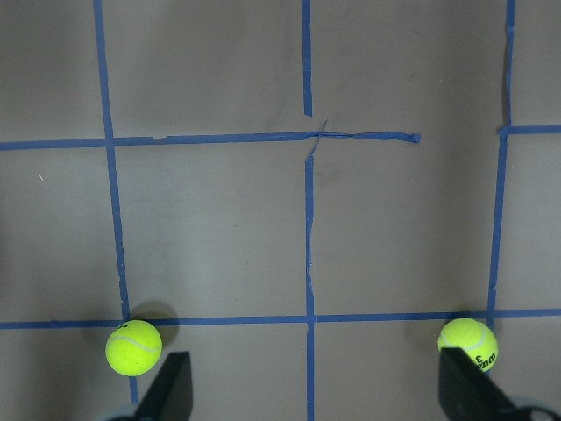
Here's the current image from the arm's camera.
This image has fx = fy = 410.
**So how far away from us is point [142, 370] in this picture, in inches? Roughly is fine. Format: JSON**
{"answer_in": 20}

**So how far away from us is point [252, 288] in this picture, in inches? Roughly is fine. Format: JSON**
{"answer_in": 21}

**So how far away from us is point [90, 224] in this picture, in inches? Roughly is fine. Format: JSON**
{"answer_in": 21}

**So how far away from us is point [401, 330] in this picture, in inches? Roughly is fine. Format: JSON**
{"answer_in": 21}

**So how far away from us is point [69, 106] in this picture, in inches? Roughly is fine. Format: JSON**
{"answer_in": 19}

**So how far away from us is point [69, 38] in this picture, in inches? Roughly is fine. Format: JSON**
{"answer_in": 19}

